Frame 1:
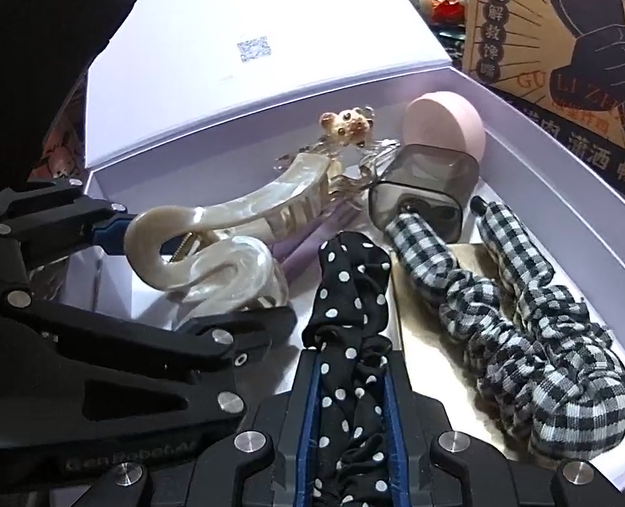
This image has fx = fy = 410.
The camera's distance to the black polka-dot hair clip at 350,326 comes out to 0.113 m.
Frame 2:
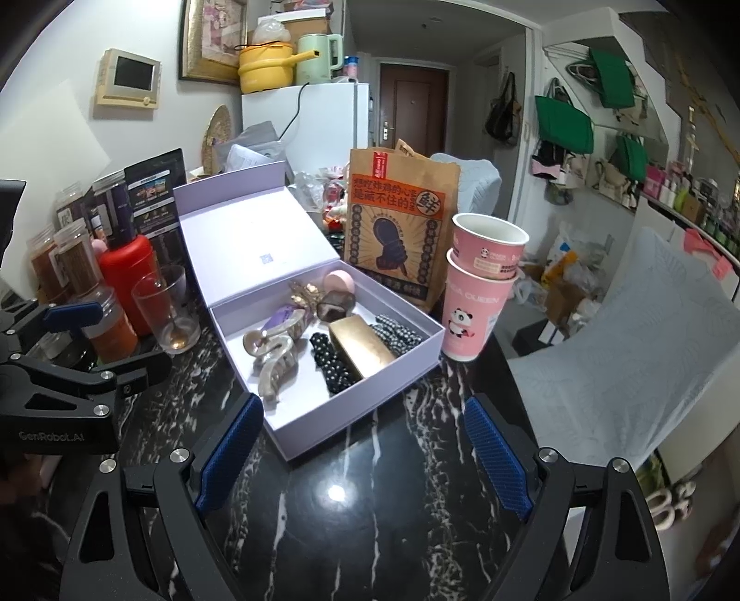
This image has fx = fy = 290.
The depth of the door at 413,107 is 2.955 m.
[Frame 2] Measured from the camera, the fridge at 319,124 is 0.895 m away.
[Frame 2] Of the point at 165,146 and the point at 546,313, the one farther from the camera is the point at 546,313.
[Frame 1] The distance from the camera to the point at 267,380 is 0.162 m.
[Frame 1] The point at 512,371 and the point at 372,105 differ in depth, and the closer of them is the point at 512,371.
